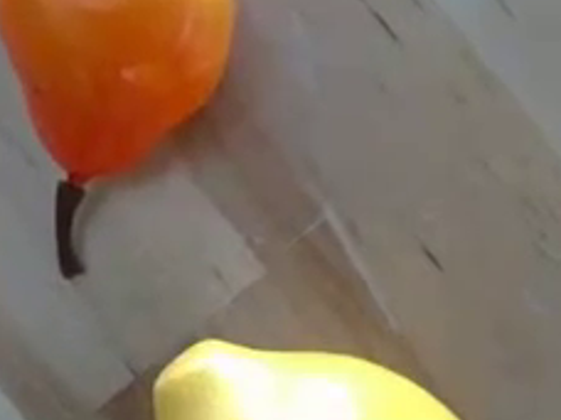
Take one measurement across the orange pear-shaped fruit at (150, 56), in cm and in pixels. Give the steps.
Real span ~ 2.7 cm
Edge pixels: (25, 90), (229, 35)
Span in the image = sqrt((229 - 25)**2 + (90 - 35)**2) = 211 px
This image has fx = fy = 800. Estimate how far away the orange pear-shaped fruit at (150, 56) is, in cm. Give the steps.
Distance from the camera = focal length * real span / span in the image = 800 * 2.7 / 211 = 10.2 cm
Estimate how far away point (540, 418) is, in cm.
12.1
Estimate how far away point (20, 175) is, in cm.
12.3
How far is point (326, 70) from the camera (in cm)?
11.9
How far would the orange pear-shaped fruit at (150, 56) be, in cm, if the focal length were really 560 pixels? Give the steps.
Distance from the camera = focal length * real span / span in the image = 560 * 2.7 / 211 = 7.2 cm
